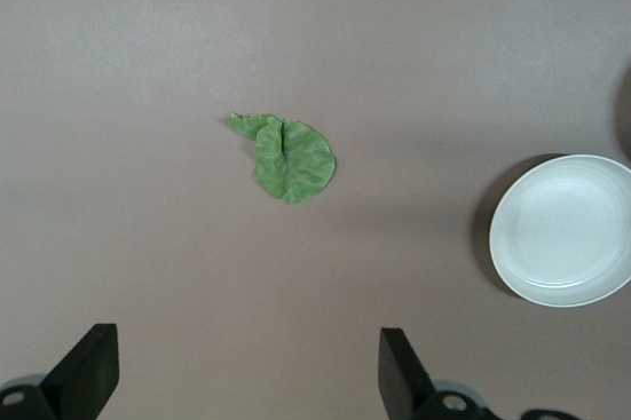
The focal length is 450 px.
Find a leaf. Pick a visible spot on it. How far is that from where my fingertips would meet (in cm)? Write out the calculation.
Where the fingertips would meet: at (249, 350), depth ≈ 16.4 cm
Leaf: at (294, 159), depth ≈ 55.9 cm
Ahead = object depth - fingertip depth = 55.9 - 16.4 = 39.5 cm
Right of the fingertips ≈ 3.2 cm
Down from the fingertips ≈ -9.1 cm
Total distance = √(ahead² + right² + down²) = √(39.5² + 3.2² + (-9.1)²) = 40.7 cm
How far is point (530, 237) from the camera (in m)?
0.559
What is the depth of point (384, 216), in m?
0.577
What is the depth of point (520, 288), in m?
0.562
